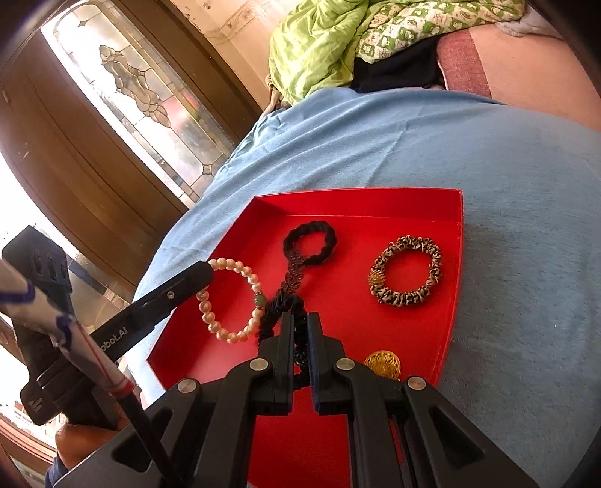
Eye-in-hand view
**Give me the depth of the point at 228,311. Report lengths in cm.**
22.6 centimetres

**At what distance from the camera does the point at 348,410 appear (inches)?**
2.6 inches

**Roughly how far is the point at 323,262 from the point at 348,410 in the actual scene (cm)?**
14.9 centimetres

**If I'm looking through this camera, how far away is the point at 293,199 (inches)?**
9.9 inches

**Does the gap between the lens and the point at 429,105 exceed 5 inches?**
Yes

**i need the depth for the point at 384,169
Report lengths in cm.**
25.3 centimetres

